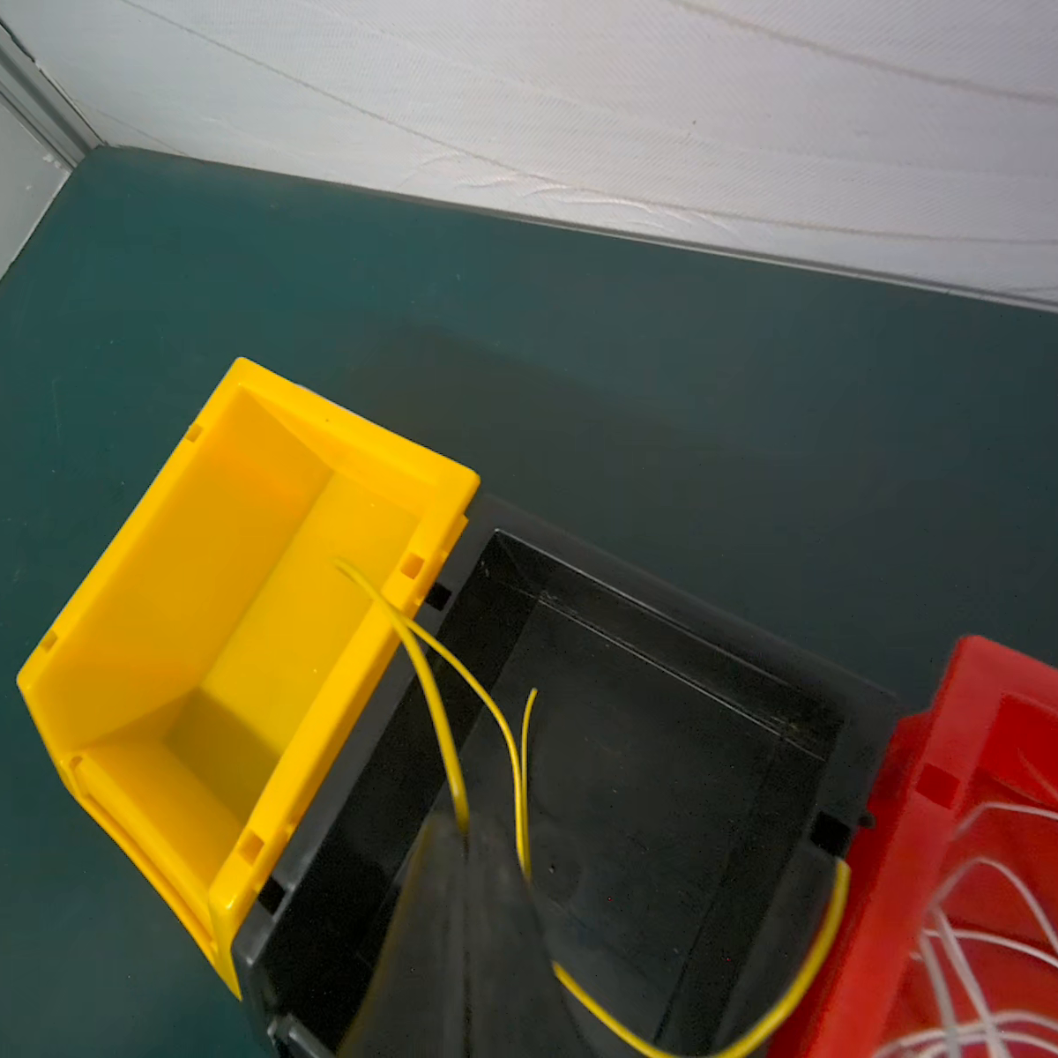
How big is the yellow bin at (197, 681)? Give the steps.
True size ≈ 17.3 cm
Edges: (122, 846), (335, 405)
Apparent size = sqrt((335 - 122)^2 + (846 - 405)^2) = 490 px
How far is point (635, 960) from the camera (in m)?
0.199
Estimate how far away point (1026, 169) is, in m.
0.234
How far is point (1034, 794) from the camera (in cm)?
17.8
